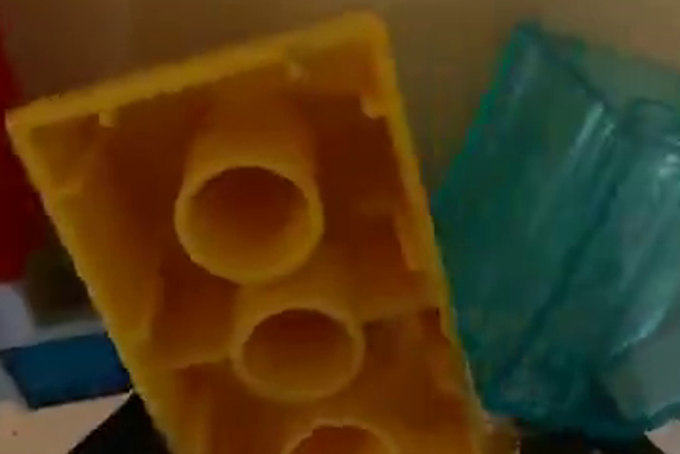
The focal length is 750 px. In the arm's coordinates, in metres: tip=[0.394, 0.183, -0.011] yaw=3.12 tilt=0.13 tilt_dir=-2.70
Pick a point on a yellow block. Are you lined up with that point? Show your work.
Yellow block: pixel (402, 384)
Going straight down, the gripper lands at: (363, 401)
Offset right in the picture: about 0.003 m
Offset up in the picture: about 0.014 m
Picture right, in the arm's axes = (cos(yaw), sin(yaw)) = (cos(3.12), sin(3.12)) = (-1.000, 0.022)
Picture up, in the arm's axes = (-sin(yaw), cos(yaw)) = (-0.022, -1.000)
Move = offset right * picture right + offset up * picture up = 0.003 * (-1.000, 0.022) + 0.014 * (-0.022, -1.000) = (-0.003, -0.014) m
Goal = tip + move = (0.394, 0.183) + (-0.003, -0.014) = (0.391, 0.169) m
Distance to move = sqrt((-0.003)^2 + (-0.014)^2) = 0.014 m
Lined up (within 0.02 m)? 0.014 < 0.02, so yes
